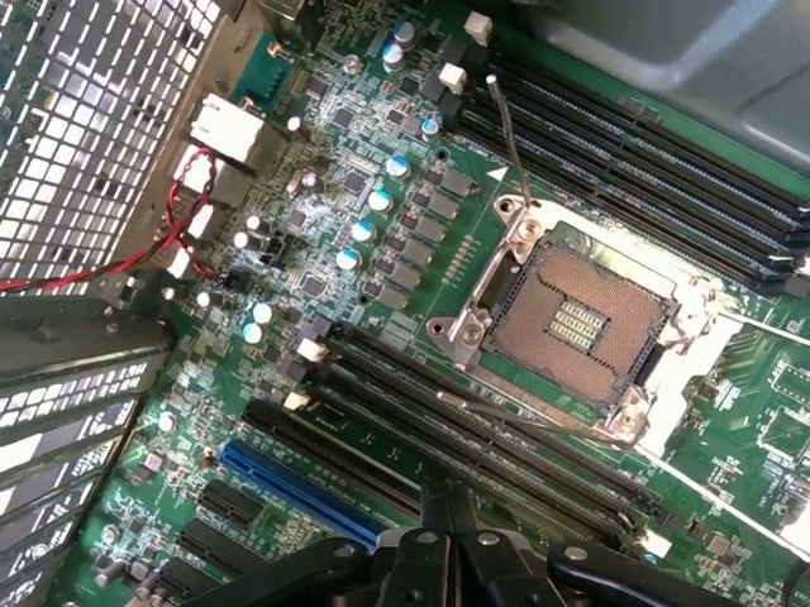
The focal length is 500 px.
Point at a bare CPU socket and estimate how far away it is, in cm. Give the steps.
Pixel: (582, 316)
Endpoints: (512, 290), (643, 360)
Apparent span = √((643 − 512)² + (360 − 290)²) = 149 px
Physical span ≈ 5.8 cm
Distance = focal length × physical span / apparent span = 500 × 5.8 / 149 = 19.5 cm
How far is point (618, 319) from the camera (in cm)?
19.5
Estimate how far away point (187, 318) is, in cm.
21.4
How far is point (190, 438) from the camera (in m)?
0.216
